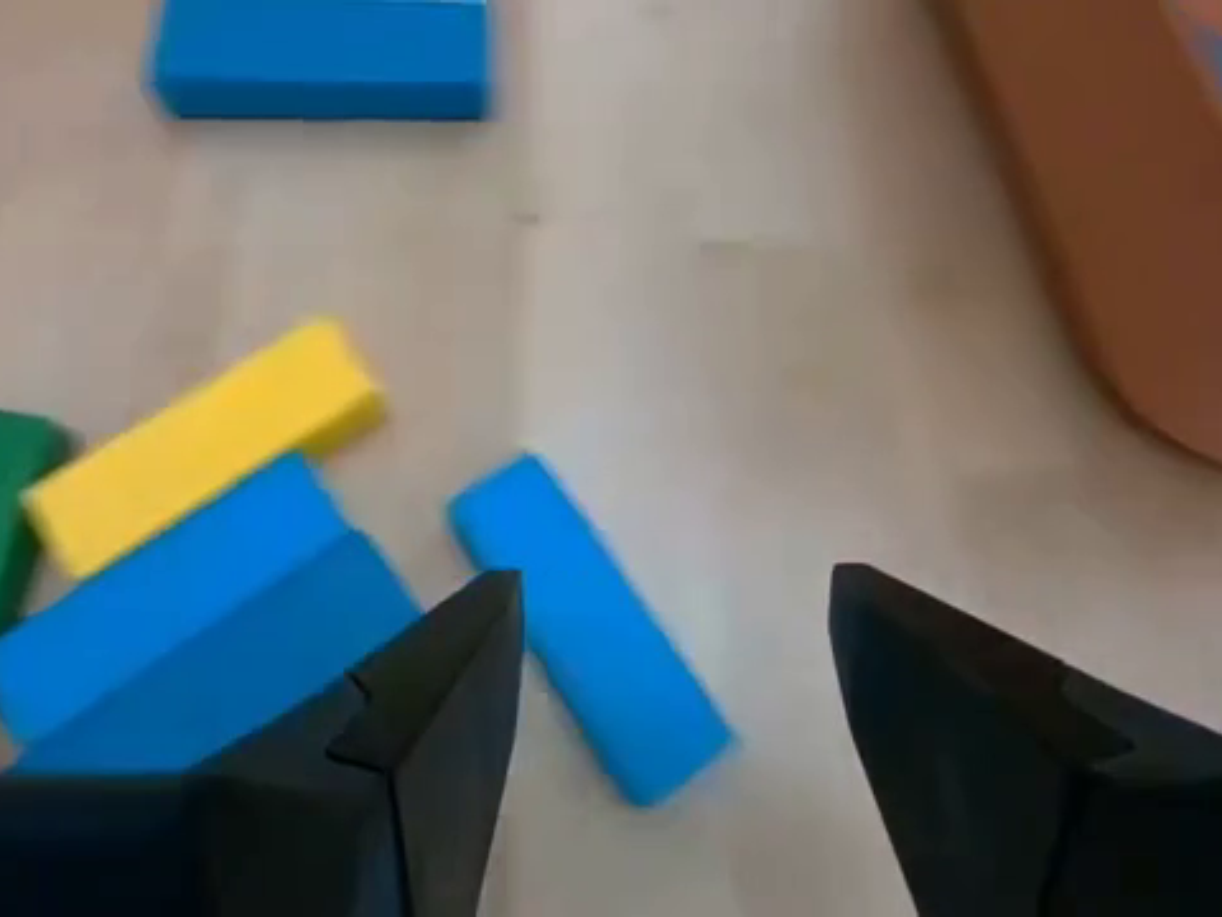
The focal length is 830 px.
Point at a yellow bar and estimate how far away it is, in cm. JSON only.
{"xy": [204, 439], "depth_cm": 18.1}
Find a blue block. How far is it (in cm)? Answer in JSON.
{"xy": [589, 627], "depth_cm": 17.2}
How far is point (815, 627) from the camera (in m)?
0.189
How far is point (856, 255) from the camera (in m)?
0.225
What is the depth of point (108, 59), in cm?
23.4
